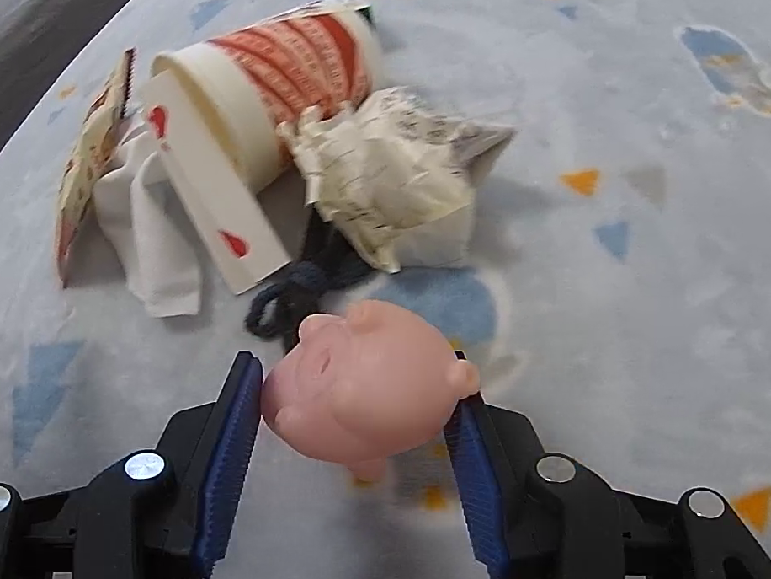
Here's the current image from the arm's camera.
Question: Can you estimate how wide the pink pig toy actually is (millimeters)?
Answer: 35

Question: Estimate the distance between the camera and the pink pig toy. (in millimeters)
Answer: 96

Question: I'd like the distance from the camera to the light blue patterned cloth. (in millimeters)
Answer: 144

